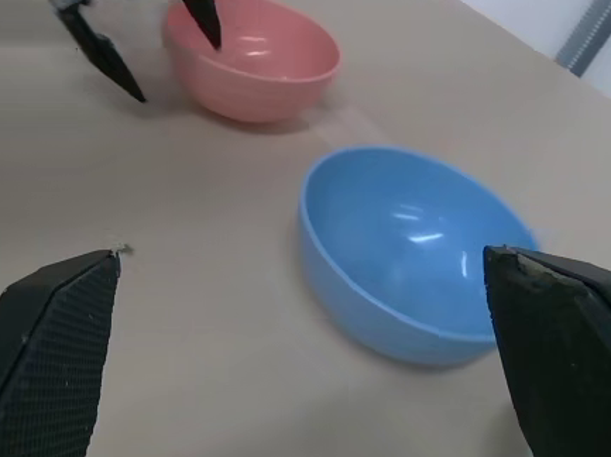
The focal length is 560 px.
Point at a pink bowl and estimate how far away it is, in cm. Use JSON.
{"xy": [275, 65], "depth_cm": 44.6}
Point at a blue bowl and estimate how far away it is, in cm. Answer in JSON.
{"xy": [397, 226], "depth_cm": 32.4}
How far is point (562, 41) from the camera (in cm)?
86.9
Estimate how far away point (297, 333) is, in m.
0.276
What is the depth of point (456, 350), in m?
0.238
